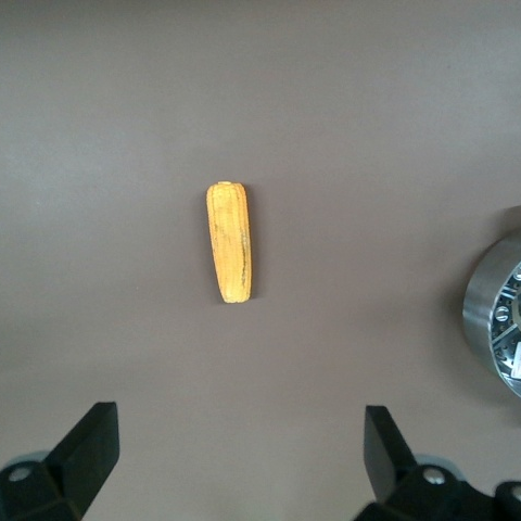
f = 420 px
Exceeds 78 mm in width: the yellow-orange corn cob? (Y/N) N
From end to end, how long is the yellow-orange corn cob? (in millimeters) About 155 mm
